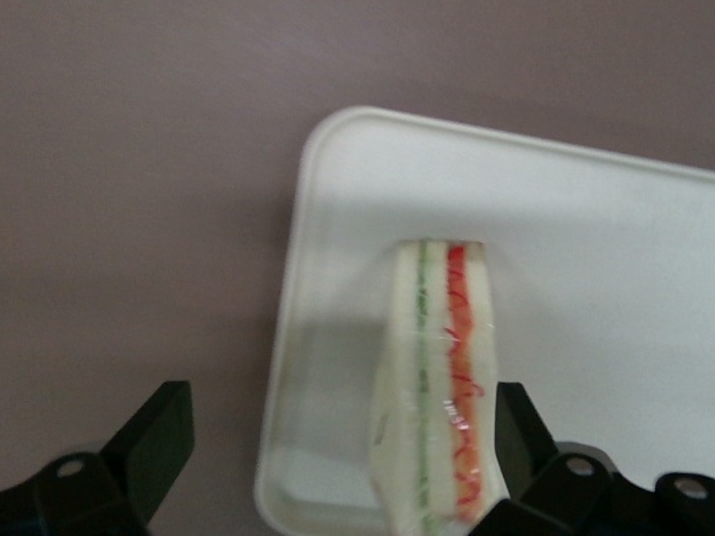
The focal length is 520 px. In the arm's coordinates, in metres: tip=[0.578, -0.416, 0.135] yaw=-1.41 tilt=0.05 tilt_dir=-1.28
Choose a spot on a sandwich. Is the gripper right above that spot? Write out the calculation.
Sandwich: pixel (439, 390)
Going straight down, the gripper lands at: (353, 277)
Error right in the image ≈ 0.040 m
Error up in the image ≈ -0.038 m
Image right, in the arm's axes = (cos(yaw), sin(yaw)) = (cos(-1.41), sin(-1.41)) = (0.160, -0.987)
Image up, in the arm's axes = (-sin(yaw), cos(yaw)) = (0.987, 0.160)
Move = error right × image right + error up × image up = 0.040 × (0.160, -0.987) + (-0.038) × (0.987, 0.160) = (-0.031, -0.046) m
Goal = tip + move = (0.578, -0.416) + (-0.031, -0.046) = (0.547, -0.462) m
Distance to move = √((-0.031)² + (-0.046)²) = 0.055 m
Lined up (within 0.02 m)? 0.055 ≥ 0.02, so no
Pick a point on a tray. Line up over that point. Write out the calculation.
Tray: pixel (623, 243)
Going straight down, the gripper lands at: (353, 277)
Error right in the image ≈ 0.159 m
Error up in the image ≈ 0.016 m
Image right, in the arm's axes = (cos(yaw), sin(yaw)) = (cos(-1.41), sin(-1.41)) = (0.160, -0.987)
Image up, in the arm's axes = (-sin(yaw), cos(yaw)) = (0.987, 0.160)
Move = error right × image right + error up × image up = 0.159 × (0.160, -0.987) + 0.016 × (0.987, 0.160) = (0.041, -0.154) m
Goal = tip + move = (0.578, -0.416) + (0.041, -0.154) = (0.619, -0.570) m
Distance to move = √(0.041² + (-0.154)²) = 0.159 m
Lined up before the move (within 0.02 m)? 0.159 ≥ 0.02, so no
